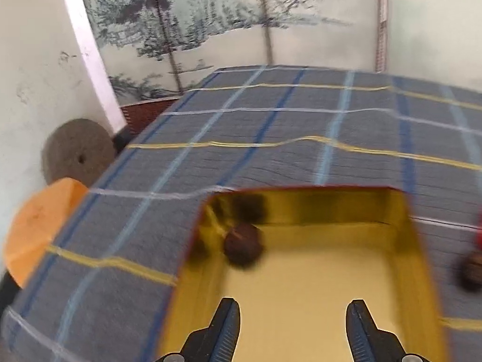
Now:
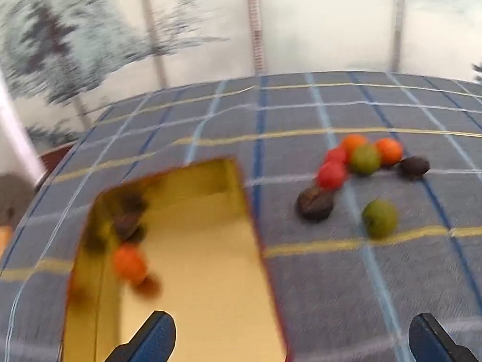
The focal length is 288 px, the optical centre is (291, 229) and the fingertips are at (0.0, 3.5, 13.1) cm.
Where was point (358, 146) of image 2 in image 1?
out of view
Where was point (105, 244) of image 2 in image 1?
[209, 257]
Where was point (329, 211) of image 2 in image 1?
out of view
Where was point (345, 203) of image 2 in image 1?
out of view
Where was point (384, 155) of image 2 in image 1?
out of view
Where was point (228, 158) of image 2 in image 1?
[397, 191]
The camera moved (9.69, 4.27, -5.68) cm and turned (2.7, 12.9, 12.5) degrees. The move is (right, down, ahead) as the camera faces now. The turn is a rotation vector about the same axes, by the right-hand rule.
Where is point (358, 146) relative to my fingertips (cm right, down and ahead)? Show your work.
Match in image 1: out of view, so can't triangulate
Depth ≈ 33.7 cm
Right of the camera ≈ 8.4 cm
Down from the camera ≈ -10.2 cm
Offset = (right, down, depth) − fingertips = (8.4, -10.2, 33.7) − (0.0, 3.5, 13.1) = (8.4, -13.7, 20.6) cm
Between the fingers? no
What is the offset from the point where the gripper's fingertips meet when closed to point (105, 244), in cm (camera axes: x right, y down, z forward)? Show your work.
Match in image 1: (209, 257)
Lens distortion: noticeable, but triangulation still works here
Corrected for the turn = (209, 257) rotated by (-2.7, -12.9, -12.5) degrees = (143, 300)
Parallax in y = 300 − 244 = 56 px
Pixels from centre = 300 − 229 = 71 px
Depth = (focal length × move down − pixels from centre × move ahead) ÷ parallax = (288 × 4.27 − 71 × (-5.68)) ÷ 56 = (1229.76 − (-403.28)) ÷ 56 = 1633.04 ÷ 56 = 29.2 cm
Right of the camera ≈ -22.1 cm
Down from the camera ≈ 1.7 cm
Offset = (right, down, depth) − fingertips = (-22.1, 1.7, 29.2) − (0.0, 3.5, 13.1) = (-22.1, -1.8, 16.1) cm
Between the fingers? no
